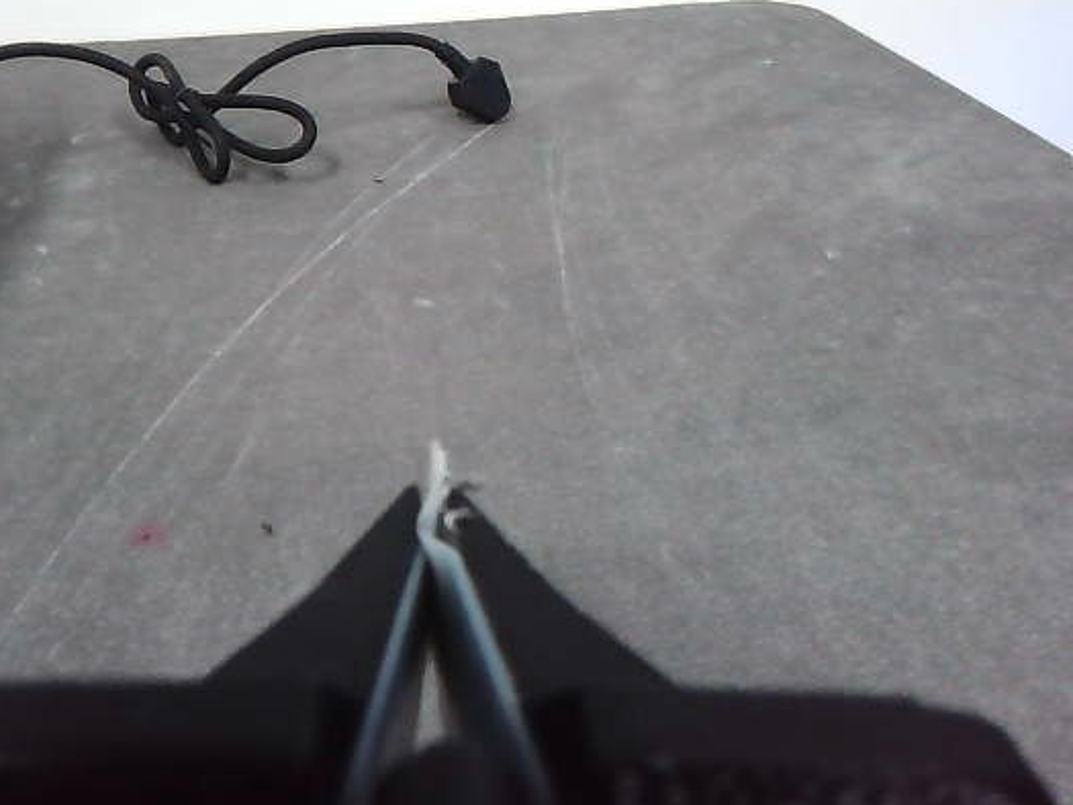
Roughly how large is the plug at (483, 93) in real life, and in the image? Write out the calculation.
Real size ≈ 3.5 cm
Edge pixels: (464, 71), (503, 115)
Size in the image = sqrt((503 - 464)^2 + (115 - 71)^2) = 59 px
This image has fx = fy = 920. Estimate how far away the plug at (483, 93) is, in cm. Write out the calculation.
Distance = focal length * real size / size in the image = 920 * 3.5 / 59 = 54.6 cm
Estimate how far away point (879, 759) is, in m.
0.05
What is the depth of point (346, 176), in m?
0.50
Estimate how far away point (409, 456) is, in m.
0.31
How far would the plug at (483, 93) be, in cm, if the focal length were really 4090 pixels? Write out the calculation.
Distance = focal length * real size / size in the image = 4090 * 3.5 / 59 = 242.6 cm
